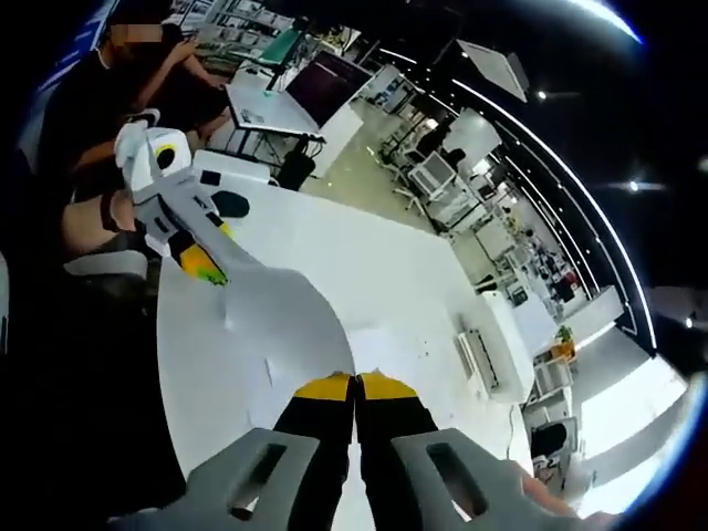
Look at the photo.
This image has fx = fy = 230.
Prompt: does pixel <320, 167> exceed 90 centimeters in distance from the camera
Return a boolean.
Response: true

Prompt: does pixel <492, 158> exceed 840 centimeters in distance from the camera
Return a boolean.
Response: false

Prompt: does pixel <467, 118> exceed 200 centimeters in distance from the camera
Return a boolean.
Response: true

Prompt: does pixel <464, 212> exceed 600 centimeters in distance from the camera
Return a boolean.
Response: false

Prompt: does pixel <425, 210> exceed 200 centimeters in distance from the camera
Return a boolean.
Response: true

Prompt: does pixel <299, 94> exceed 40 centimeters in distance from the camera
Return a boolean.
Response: true

